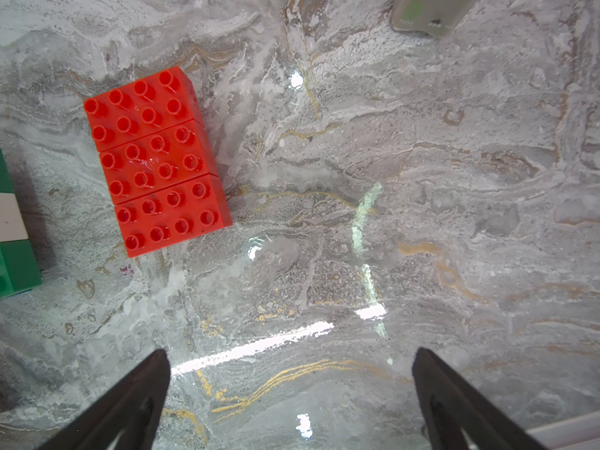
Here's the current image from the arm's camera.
Query: Distance of the spot at pixel (122, 176) from camera < 60 mm? Write 1 for yes and 0 for no.
Result: 0
Query: How far off is the spot at pixel (539, 28) from whoever took this picture? [mm]
Result: 185
Query: What distance separates the spot at pixel (561, 290) from the spot at pixel (486, 354)? [mm]
Result: 69
Query: Give me the range from the camera to the spot at pixel (566, 98). [mm]
Result: 187
Query: Determine whether the spot at pixel (486, 354) is positioned at a distance of less than 270 mm from the camera. Write 1 for yes and 0 for no.
Result: 1
Query: Please give distance of the spot at pixel (84, 284) from the spot at pixel (357, 411). [mm]
Result: 231
Query: Estimate the distance from the camera to the spot at pixel (561, 290). [mm]
Result: 192
Query: the depth at the spot at pixel (357, 411)? [mm]
Result: 196
